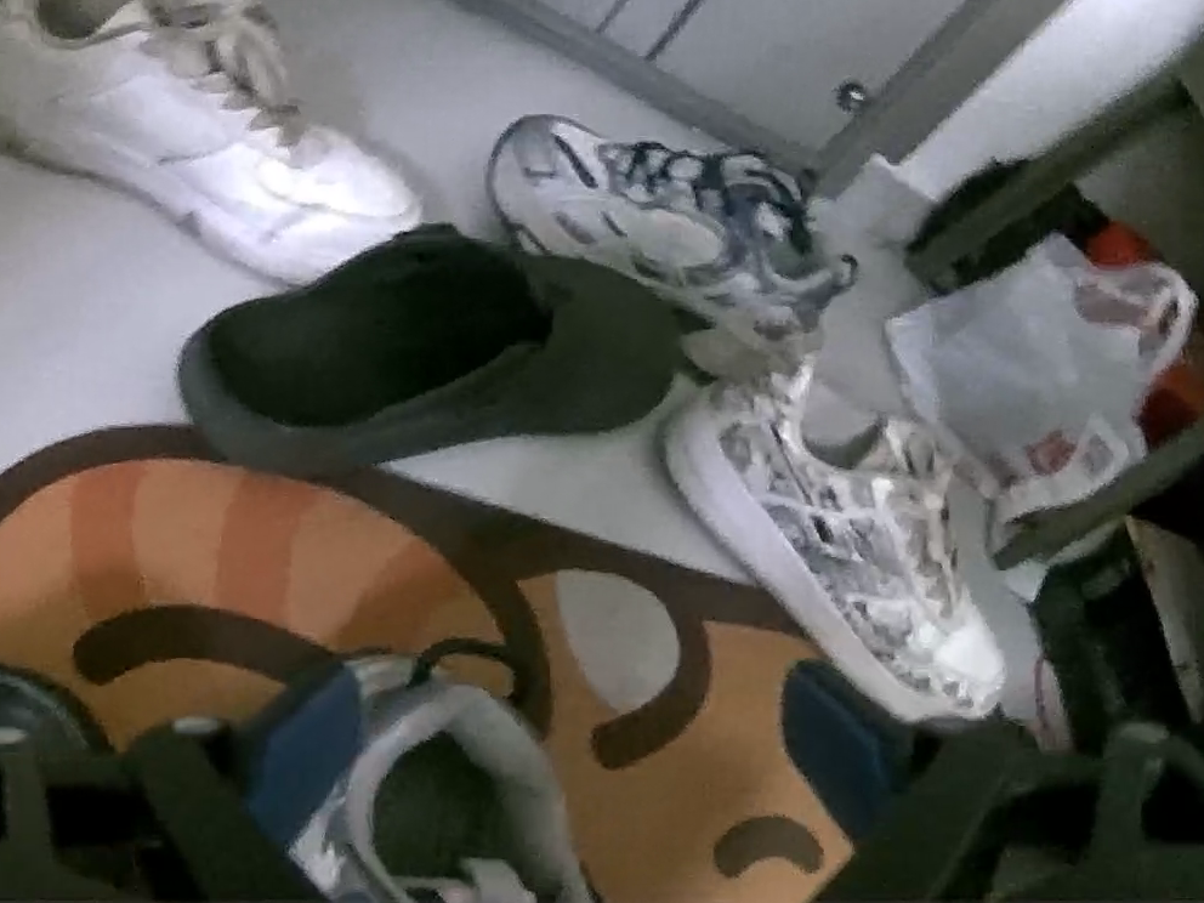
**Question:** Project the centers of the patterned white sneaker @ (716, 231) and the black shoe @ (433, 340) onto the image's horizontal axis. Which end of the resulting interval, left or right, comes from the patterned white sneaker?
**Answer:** right

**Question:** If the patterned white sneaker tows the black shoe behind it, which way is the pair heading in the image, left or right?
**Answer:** right

